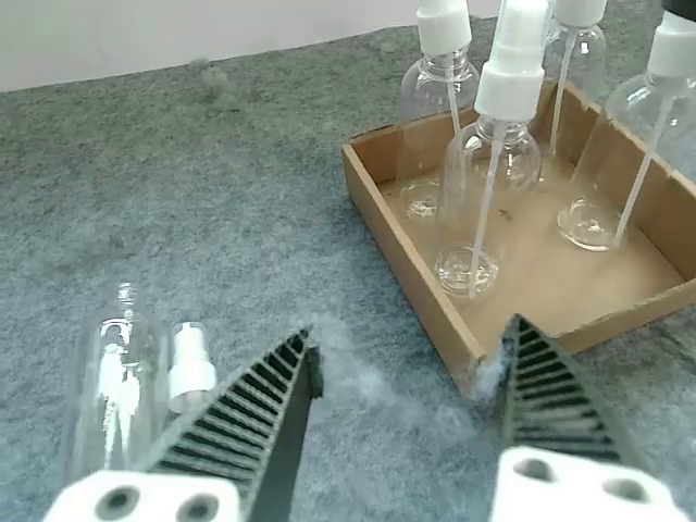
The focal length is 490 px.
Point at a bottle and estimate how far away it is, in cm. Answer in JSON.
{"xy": [440, 84], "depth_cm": 23.5}
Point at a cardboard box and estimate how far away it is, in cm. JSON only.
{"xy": [583, 296], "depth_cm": 26.4}
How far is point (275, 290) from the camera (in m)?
0.276
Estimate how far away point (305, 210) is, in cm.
31.3
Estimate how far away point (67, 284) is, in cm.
28.6
